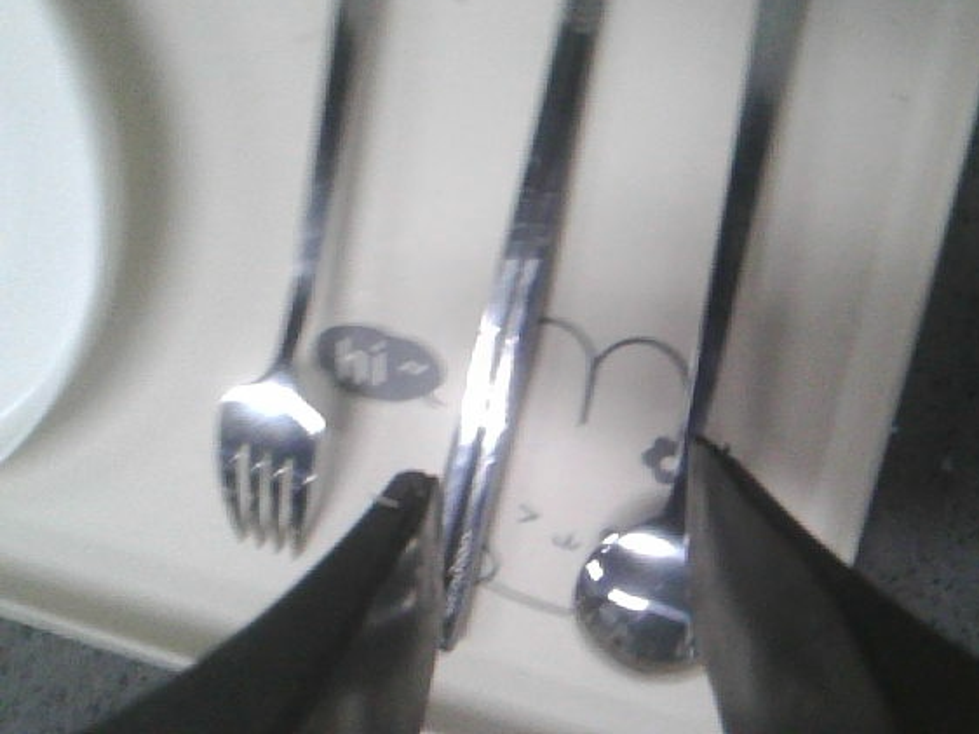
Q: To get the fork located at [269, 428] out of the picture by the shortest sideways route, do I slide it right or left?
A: Left.
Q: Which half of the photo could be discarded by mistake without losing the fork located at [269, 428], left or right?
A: Right.
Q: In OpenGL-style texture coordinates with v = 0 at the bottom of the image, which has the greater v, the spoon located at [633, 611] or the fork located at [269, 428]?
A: The fork.
